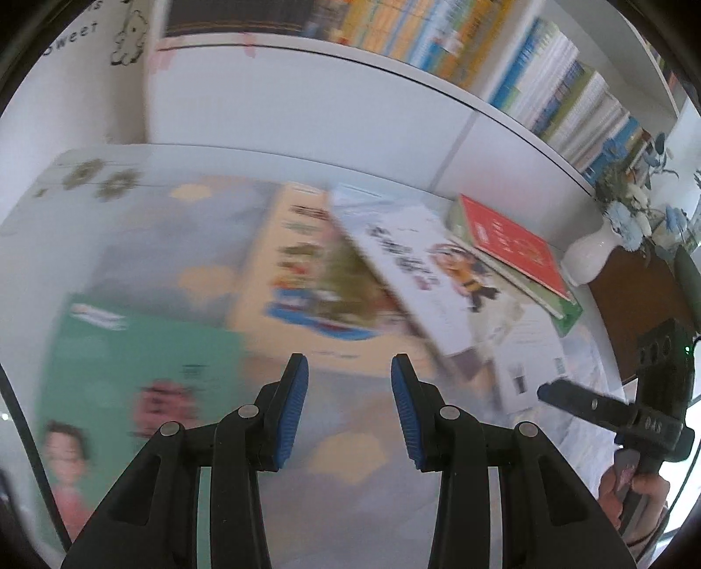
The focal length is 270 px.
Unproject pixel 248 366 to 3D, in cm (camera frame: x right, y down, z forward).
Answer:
(-7.1, 5.3, 17.7)

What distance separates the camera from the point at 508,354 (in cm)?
24.8

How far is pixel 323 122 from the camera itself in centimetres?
33.5

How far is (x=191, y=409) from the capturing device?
13.0 centimetres

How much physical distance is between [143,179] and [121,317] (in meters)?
0.242

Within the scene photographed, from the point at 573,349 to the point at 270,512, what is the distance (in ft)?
1.444

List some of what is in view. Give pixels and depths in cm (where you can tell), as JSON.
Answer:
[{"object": "cartoon girl", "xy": [66, 459]}, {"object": "white vase", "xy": [587, 258]}, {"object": "red book", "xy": [513, 241], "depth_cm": 38.5}, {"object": "yellow book", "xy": [302, 272], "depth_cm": 23.2}, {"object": "white book", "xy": [412, 267], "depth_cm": 26.7}, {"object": "white bookcase", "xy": [307, 101], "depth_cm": 30.5}]

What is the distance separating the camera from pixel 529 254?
37.9cm

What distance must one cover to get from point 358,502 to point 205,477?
0.102m

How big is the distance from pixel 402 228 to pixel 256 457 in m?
0.288

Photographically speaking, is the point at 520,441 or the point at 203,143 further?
the point at 203,143

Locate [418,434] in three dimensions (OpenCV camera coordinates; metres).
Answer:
(0.022, 0.045, 0.074)

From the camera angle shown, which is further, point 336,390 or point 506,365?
point 506,365

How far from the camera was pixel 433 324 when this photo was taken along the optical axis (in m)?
0.231

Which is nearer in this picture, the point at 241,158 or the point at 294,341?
the point at 294,341

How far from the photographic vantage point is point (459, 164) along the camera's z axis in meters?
0.385

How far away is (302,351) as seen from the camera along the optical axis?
0.191m

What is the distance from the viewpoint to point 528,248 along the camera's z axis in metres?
0.392
